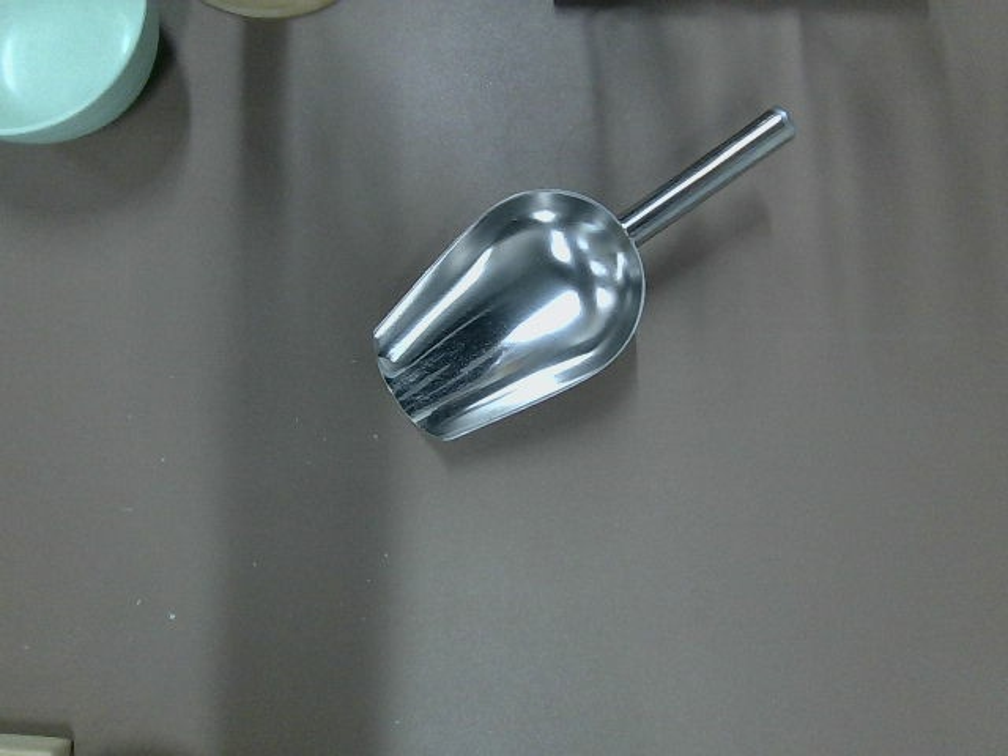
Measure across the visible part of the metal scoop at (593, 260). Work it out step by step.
Actual span ≈ 8.0 cm
Edge pixels: (533, 191), (640, 314)
Span in pixels = √((640 − 533)² + (314 − 191)²) = 163 px
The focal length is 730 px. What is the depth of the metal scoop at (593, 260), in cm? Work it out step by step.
Distance from the camera = focal length × actual span ÷ span in pixels = 730 × 8.0 ÷ 163 = 35.8 cm
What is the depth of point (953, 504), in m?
0.381
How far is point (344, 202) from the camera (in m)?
0.397
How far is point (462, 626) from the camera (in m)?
0.380
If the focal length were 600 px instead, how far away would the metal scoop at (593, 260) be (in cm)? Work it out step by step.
Distance from the camera = focal length × actual span ÷ span in pixels = 600 × 8.0 ÷ 163 = 29.4 cm
